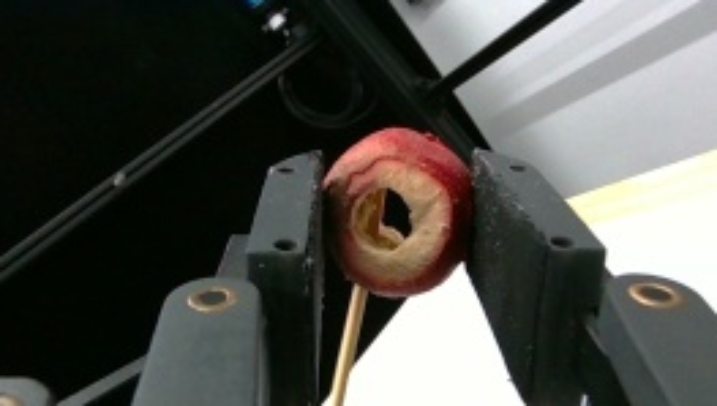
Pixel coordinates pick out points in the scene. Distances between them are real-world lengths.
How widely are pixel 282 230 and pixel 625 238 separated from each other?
1.287 feet

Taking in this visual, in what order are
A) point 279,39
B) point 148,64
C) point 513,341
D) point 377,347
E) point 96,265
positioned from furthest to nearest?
point 279,39
point 148,64
point 96,265
point 377,347
point 513,341

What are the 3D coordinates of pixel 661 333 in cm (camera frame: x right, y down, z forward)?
(3.2, 1.4, 6.3)

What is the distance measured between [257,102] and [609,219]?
1.186 m

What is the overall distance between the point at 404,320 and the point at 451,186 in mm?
529

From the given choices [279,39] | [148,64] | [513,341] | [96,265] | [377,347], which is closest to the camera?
[513,341]

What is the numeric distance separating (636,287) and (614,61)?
65.14 inches

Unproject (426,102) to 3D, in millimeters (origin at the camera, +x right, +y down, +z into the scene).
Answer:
(189, -284, 1647)

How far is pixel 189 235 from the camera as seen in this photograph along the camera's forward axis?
1368 millimetres

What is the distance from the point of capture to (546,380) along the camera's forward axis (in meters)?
0.081

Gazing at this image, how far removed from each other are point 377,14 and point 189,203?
0.781 m

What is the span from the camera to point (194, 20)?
1.495m

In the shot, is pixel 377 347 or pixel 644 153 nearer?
pixel 377 347

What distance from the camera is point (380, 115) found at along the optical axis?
1.703 metres

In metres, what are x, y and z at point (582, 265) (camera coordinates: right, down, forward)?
(0.027, 0.008, 0.073)

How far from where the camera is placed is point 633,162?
1674mm

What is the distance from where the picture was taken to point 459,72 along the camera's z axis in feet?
4.945

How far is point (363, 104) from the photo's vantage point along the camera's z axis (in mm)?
1680

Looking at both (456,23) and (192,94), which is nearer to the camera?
(192,94)

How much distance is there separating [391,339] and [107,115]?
1014 mm

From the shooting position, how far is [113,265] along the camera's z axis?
4.169 feet

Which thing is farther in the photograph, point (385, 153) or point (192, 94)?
point (192, 94)

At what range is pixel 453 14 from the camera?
1720mm
